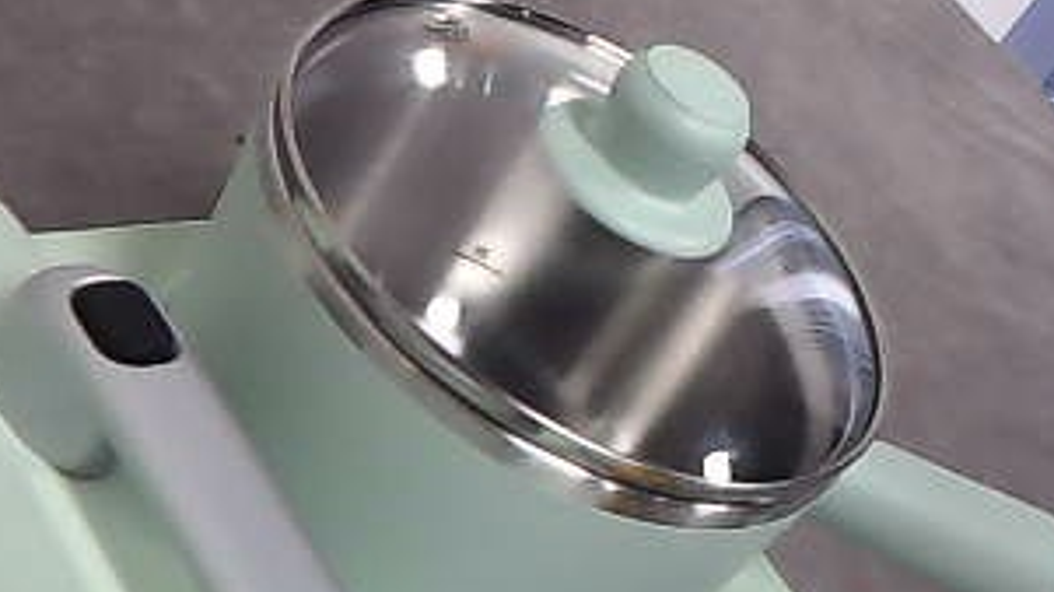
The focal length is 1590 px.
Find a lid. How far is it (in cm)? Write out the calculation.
Pixel: (544, 218)
Endpoints: (287, 68), (874, 410)
Span in the image = sqrt((874 - 287)^2 + (410 - 68)^2) = 679 px
True span ≈ 15.1 cm
Depth = focal length * true span / span in the image = 1590 * 15.1 / 679 = 35.4 cm
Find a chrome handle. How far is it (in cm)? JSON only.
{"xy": [85, 369], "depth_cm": 29.1}
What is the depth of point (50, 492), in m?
0.312
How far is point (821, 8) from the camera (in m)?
0.903
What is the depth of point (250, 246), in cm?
33.2
